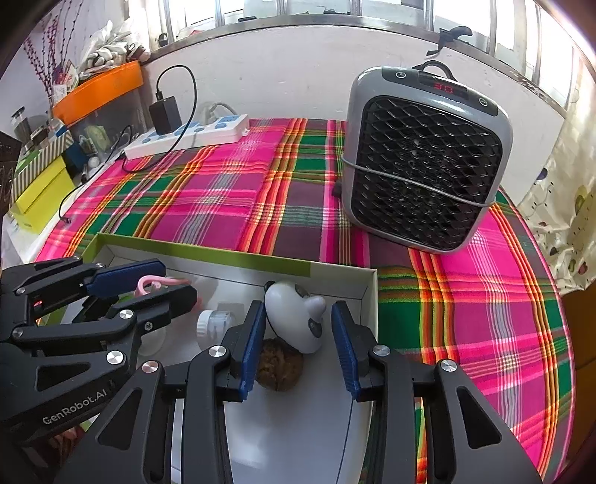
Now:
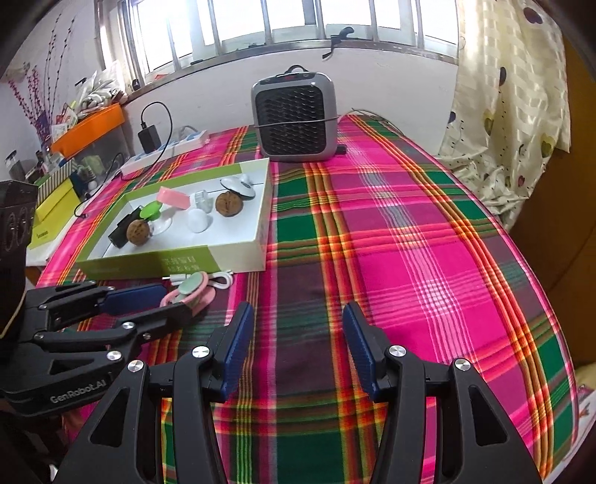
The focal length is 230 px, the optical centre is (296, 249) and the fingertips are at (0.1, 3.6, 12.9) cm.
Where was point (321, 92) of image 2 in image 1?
[500, 148]
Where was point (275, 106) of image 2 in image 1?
[399, 135]
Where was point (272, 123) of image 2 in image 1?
[387, 172]
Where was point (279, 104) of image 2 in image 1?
[411, 135]
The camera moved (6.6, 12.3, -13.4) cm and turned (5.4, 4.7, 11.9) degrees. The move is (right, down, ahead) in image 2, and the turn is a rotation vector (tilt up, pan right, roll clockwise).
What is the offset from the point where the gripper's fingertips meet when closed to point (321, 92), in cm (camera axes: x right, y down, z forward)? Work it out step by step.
Same point in image 1: (500, 148)
Lens distortion: too large to triangulate
Estimated depth ≈ 23.6 cm
Right of the camera ≈ 3.1 cm
Down from the camera ≈ -19.7 cm
From the fingertips = (right, down, depth) − fingertips = (3.1, -19.7, 23.6) − (0.1, 3.6, 12.9) = (3.0, -23.3, 10.7) cm
Would the fingertips close on that exact spot? no
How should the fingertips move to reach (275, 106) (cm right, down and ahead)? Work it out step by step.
Same point in image 1: (399, 135)
Lens distortion: too large to triangulate
Estimated depth ≈ 26.0 cm
Right of the camera ≈ -2.8 cm
Down from the camera ≈ -18.9 cm
From the fingertips = (right, down, depth) − fingertips = (-2.8, -18.9, 26.0) − (0.1, 3.6, 12.9) = (-2.9, -22.5, 13.1) cm
Would the fingertips close on that exact spot? no
